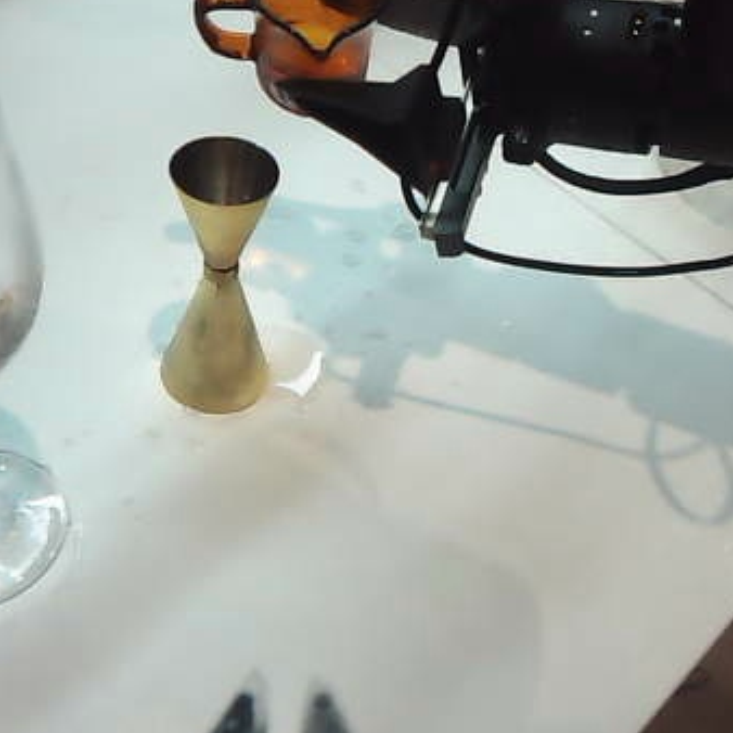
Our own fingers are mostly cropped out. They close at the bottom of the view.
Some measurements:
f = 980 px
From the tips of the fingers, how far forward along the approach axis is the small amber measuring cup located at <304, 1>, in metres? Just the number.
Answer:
0.343
